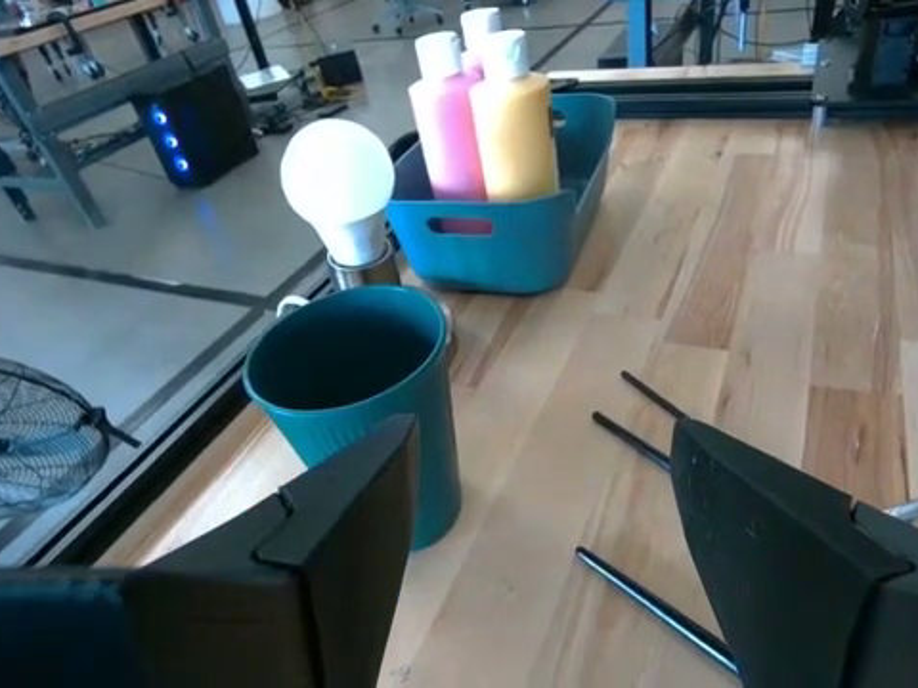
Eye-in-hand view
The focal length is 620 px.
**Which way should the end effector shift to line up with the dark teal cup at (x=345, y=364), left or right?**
The dark teal cup at (x=345, y=364)? left.

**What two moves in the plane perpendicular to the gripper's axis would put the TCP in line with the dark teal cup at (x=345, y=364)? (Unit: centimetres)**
Move the gripper 8.0 centimetres to the left and 5.0 centimetres down.

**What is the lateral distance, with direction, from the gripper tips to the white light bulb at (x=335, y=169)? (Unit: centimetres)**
It's 9.1 centimetres to the left.

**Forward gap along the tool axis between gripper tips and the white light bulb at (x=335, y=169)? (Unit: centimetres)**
22.5 centimetres along the approach axis.

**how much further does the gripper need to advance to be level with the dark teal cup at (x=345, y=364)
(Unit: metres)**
It's 0.171 metres.

